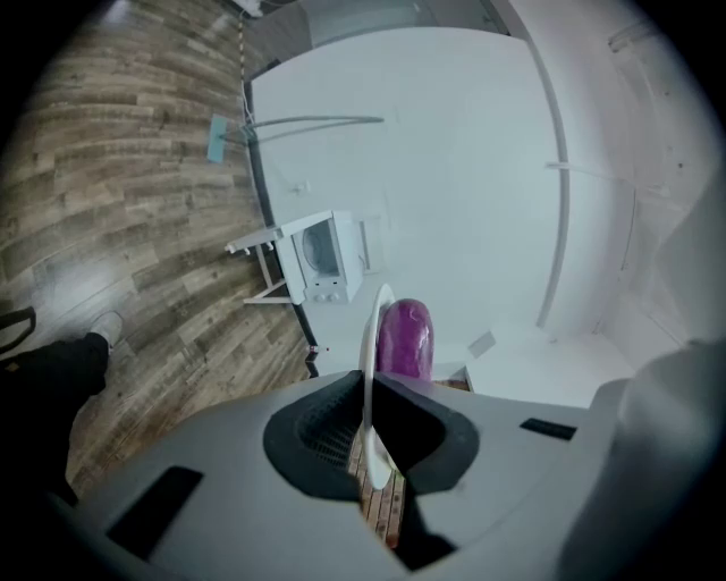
Along the camera's viewing axis, the spot at (x=344, y=358) is 141 centimetres out.
Along the camera's viewing axis, the eggplant at (x=405, y=337) is 13 centimetres out.
Along the camera's viewing axis, the spot at (x=245, y=262) is 95 centimetres out.
Along the camera's viewing axis, the spot at (x=378, y=283) is 115 centimetres out.
Along the camera's viewing axis, the spot at (x=432, y=184) is 83 centimetres out.
Along the camera's viewing axis, the spot at (x=324, y=190) is 95 centimetres out.
The Euclidean distance from the eggplant at (x=405, y=337) to the spot at (x=499, y=359) measures 150 centimetres.
The spot at (x=253, y=311) has a depth from the camera of 100 centimetres.
